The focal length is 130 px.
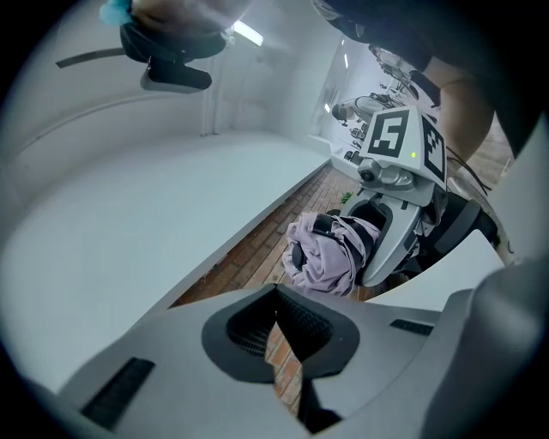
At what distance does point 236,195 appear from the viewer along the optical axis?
632mm

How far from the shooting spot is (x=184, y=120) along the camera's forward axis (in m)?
1.186

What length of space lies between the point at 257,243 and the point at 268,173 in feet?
1.766

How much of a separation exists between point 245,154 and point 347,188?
4.782 ft

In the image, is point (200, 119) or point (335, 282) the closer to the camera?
point (335, 282)

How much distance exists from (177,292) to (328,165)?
9.026 feet

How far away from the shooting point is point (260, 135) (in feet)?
6.619

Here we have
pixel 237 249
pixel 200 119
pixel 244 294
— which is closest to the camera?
pixel 244 294

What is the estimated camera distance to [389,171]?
111 millimetres

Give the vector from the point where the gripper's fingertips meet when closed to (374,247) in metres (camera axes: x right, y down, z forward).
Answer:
(0.097, -0.024, 0.005)

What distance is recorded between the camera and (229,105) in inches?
62.32

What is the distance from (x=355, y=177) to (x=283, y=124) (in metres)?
1.905

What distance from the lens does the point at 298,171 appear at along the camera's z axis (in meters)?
1.132

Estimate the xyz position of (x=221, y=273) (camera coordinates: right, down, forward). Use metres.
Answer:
(-0.213, 0.216, 0.478)

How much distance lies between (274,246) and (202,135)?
156.0 centimetres

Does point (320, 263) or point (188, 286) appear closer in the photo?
point (320, 263)

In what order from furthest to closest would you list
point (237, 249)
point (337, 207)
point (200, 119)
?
1. point (200, 119)
2. point (337, 207)
3. point (237, 249)

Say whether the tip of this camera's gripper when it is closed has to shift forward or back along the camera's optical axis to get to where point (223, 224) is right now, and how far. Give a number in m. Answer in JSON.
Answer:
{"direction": "forward", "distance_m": 0.376}

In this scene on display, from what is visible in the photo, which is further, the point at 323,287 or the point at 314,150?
the point at 314,150

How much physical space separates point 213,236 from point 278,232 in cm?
37.4

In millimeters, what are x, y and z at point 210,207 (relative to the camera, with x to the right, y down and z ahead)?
(-276, -51, 525)

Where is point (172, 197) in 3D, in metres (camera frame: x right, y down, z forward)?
(-0.466, -0.101, 0.500)

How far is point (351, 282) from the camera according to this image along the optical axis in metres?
0.097

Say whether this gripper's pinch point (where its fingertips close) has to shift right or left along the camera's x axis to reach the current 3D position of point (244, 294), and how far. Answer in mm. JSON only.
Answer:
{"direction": "left", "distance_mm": 30}

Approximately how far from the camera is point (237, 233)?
1.609 feet

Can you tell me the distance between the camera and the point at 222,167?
807mm

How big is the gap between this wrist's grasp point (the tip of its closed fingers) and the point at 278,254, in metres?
0.526
